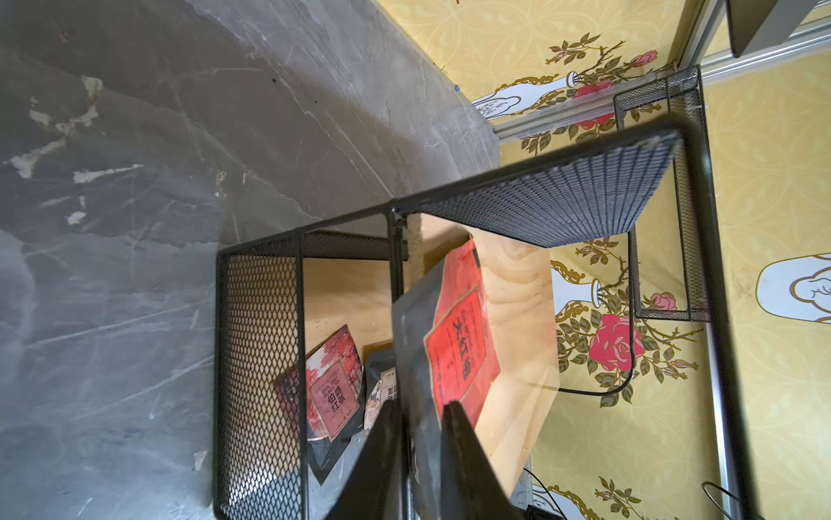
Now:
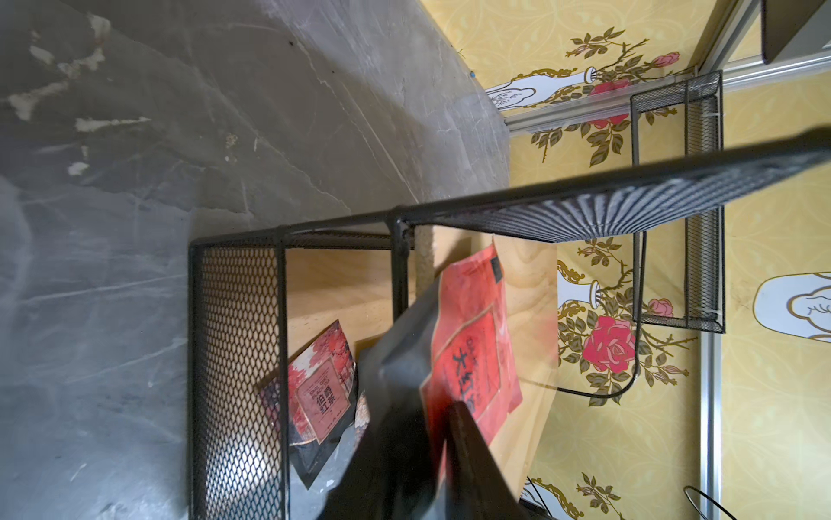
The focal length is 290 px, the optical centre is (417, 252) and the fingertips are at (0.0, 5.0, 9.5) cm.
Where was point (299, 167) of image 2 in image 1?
[288, 195]
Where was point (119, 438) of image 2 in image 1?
[123, 471]
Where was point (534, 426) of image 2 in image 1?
[533, 415]
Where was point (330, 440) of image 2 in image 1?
[341, 439]
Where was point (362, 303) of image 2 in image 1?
[368, 310]
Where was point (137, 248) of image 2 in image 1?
[134, 286]
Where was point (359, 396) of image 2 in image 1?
[368, 399]
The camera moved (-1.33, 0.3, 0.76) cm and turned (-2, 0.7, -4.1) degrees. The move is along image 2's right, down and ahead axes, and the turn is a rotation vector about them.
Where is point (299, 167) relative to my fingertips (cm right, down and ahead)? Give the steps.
Same point in image 1: (288, 195)
Lens distortion: small, but non-square pixels can throw off triangulation
Depth by eye: about 23.9 cm
Right of the camera: about -9.7 cm
Down from the camera: about -6.5 cm
From the fingertips = (right, down, depth) - fingertips = (-9.7, -6.5, 23.9) - (0.0, 5.0, 9.5) = (-9.7, -11.5, 14.4) cm
Between the fingers? no
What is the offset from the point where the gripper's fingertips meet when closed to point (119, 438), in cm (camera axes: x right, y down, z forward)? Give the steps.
Same point in image 1: (123, 471)
Lens distortion: small, but non-square pixels can throw off triangulation
Depth by eye: about 14.9 cm
Right of the camera: about -15.3 cm
Down from the camera: about 9.0 cm
From the fingertips = (right, down, depth) - fingertips = (-15.3, 9.0, 14.9) - (0.0, 5.0, 9.5) = (-15.3, 4.0, 5.4) cm
Between the fingers? no
